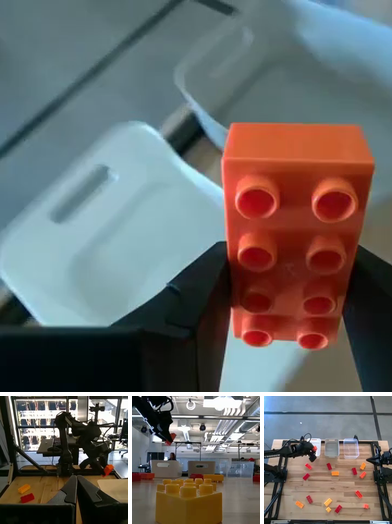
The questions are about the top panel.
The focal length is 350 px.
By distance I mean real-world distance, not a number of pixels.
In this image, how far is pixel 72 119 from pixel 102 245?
1491mm

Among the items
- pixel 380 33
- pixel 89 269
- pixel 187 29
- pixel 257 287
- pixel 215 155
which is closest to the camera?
pixel 257 287

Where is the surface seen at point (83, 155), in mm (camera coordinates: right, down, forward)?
(-459, -169, 1560)

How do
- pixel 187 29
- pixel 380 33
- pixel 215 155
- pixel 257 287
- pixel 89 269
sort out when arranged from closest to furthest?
1. pixel 257 287
2. pixel 380 33
3. pixel 89 269
4. pixel 215 155
5. pixel 187 29

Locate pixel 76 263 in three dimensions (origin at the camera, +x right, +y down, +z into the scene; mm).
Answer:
(-95, 56, 306)

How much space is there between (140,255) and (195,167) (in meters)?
0.094

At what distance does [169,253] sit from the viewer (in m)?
0.298

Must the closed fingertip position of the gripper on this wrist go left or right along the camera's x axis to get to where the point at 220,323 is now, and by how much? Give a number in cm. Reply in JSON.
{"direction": "left", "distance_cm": 2.2}

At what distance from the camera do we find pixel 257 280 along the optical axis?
0.089 metres

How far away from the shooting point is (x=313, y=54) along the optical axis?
325 mm

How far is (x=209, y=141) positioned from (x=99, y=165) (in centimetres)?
11.2

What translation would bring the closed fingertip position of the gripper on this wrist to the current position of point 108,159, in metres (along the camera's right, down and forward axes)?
(-0.091, -0.047, 0.169)

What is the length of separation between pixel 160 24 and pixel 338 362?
1.910 meters

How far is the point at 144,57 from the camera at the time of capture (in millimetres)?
1756

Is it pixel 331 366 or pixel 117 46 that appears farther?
pixel 117 46

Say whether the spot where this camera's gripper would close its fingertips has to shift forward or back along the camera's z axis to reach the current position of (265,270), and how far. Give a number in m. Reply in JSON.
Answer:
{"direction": "back", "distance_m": 0.020}

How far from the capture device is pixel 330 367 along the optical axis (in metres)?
0.230

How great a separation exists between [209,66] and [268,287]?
0.252 m

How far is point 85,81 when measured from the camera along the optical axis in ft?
5.832

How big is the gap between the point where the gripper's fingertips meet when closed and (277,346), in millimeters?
166

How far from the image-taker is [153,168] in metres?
0.305

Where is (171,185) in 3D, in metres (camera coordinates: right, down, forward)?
(-0.021, -0.009, 0.324)

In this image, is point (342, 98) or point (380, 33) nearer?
point (380, 33)

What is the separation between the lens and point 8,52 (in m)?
2.043

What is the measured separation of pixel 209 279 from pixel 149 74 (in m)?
1.724

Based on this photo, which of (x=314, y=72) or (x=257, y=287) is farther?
(x=314, y=72)

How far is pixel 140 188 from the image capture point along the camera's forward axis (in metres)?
0.317
